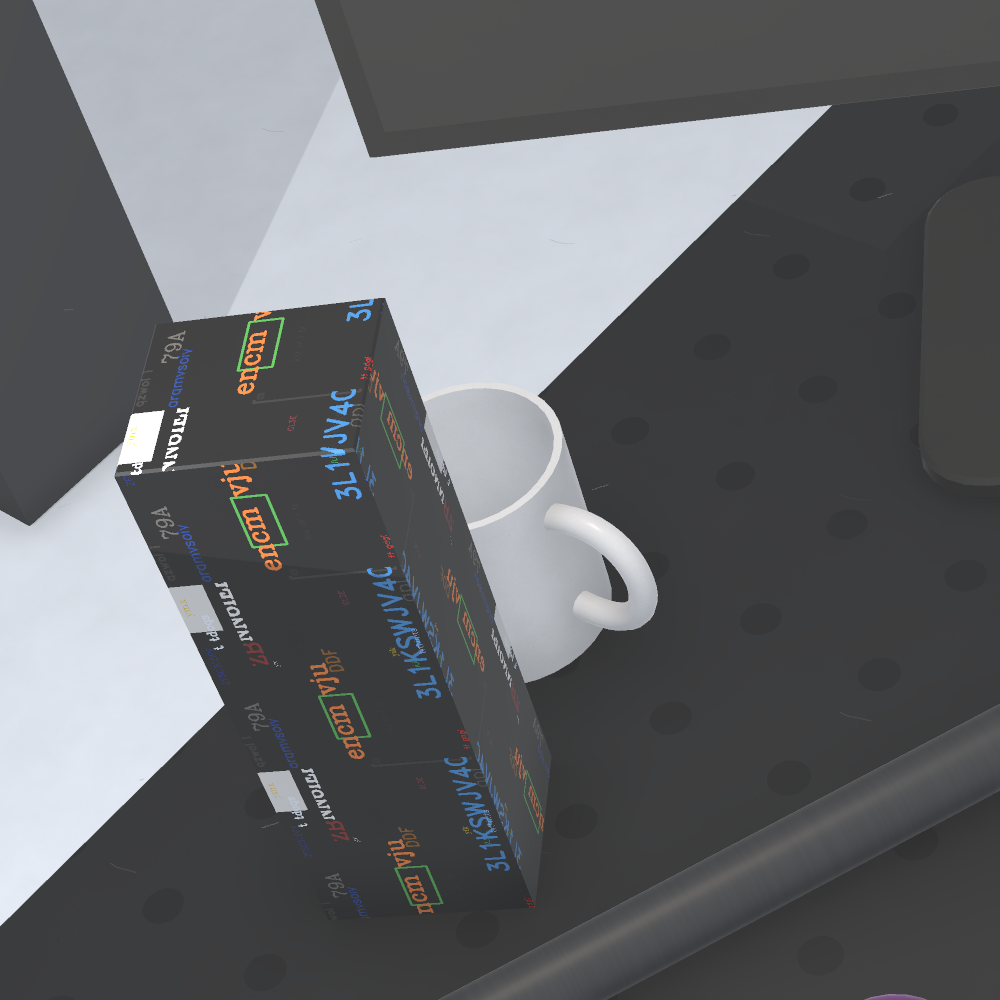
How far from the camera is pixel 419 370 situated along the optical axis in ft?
7.883

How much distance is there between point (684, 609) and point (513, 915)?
139mm

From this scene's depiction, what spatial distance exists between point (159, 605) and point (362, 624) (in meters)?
1.475

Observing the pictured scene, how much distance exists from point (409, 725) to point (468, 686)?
0.074 ft

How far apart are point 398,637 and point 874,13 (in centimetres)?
28.6

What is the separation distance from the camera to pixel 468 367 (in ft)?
7.841

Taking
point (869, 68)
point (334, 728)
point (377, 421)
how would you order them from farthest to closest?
point (869, 68)
point (334, 728)
point (377, 421)

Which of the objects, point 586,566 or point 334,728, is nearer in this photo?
point 334,728

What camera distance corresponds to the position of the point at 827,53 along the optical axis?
0.961 metres

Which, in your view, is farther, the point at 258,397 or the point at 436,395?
the point at 436,395

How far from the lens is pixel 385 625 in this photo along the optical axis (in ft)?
2.698

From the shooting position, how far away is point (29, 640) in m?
2.286

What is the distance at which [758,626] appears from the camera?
0.981 metres

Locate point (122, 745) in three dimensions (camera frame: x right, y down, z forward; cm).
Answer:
(-29.5, 19.2, 217.8)

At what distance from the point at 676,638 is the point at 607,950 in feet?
0.495

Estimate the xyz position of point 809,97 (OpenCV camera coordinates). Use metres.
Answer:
(0.109, -0.141, 0.977)

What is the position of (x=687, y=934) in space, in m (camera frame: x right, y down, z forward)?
(0.059, 0.136, 0.874)

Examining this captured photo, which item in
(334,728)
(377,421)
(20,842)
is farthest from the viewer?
(20,842)

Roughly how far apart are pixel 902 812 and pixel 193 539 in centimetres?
24.7

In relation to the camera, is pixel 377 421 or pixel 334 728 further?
pixel 334 728

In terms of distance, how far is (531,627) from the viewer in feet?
3.188

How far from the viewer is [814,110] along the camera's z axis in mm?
2520

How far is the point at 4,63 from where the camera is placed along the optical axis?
2.185 metres
